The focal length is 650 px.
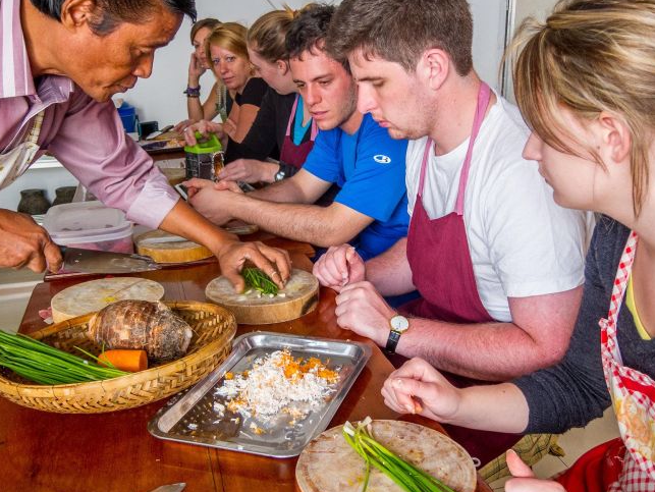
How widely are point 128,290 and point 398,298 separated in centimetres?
101

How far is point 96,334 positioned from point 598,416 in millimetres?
1157

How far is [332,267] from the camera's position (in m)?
2.00

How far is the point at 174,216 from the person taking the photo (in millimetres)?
2182

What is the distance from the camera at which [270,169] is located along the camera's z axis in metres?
3.79

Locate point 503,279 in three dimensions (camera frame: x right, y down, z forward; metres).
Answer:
(0.46, 0.09, 1.66)

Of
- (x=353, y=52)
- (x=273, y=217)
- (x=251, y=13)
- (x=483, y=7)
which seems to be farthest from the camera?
(x=251, y=13)

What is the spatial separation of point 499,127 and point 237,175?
6.87ft

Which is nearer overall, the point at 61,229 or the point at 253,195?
the point at 61,229

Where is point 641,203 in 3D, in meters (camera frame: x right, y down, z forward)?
(0.55, -0.07, 1.11)

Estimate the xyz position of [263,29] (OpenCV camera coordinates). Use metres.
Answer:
(-0.36, -1.23, 3.73)

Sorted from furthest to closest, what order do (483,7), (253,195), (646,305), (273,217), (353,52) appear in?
(483,7), (253,195), (273,217), (353,52), (646,305)

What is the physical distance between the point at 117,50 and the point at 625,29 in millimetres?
1160

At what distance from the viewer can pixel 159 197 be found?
219cm

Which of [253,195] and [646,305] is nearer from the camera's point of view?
[646,305]

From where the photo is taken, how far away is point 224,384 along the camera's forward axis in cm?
139

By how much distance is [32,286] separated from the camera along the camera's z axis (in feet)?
15.9

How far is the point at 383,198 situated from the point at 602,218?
3.59 feet

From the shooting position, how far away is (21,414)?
52.9 inches

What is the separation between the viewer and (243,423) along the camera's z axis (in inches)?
49.9

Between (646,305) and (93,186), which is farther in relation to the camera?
(93,186)

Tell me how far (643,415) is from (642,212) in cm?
41

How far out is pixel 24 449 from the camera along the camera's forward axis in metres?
1.22
